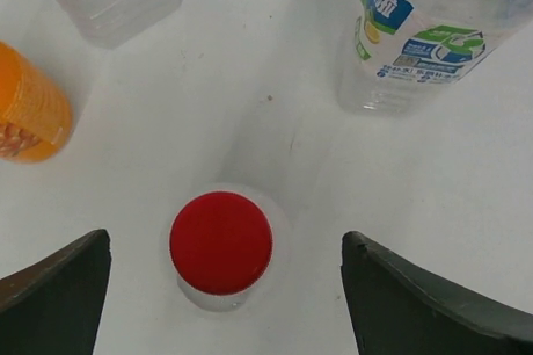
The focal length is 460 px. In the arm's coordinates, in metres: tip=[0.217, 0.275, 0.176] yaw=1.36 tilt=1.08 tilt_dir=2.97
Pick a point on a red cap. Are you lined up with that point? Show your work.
Red cap: pixel (220, 233)
Spot straight below the gripper: (223, 242)
Error right in the picture: about 0.001 m
Error up in the picture: about 0.002 m
Picture right, in the arm's axes = (cos(yaw), sin(yaw)) = (cos(1.36), sin(1.36)) = (0.209, 0.978)
Picture up, in the arm's axes = (-sin(yaw), cos(yaw)) = (-0.978, 0.209)
Move = error right * picture right + error up * picture up = 0.001 * (0.209, 0.978) + 0.002 * (-0.978, 0.209) = (-0.002, 0.001) m
New position = tip + move = (0.217, 0.275) + (-0.002, 0.001) = (0.215, 0.276) m
Distance to move = sqrt((-0.002)^2 + 0.001^2) = 0.002 m
Lined up (within 0.02 m)? 0.002 < 0.02, so yes
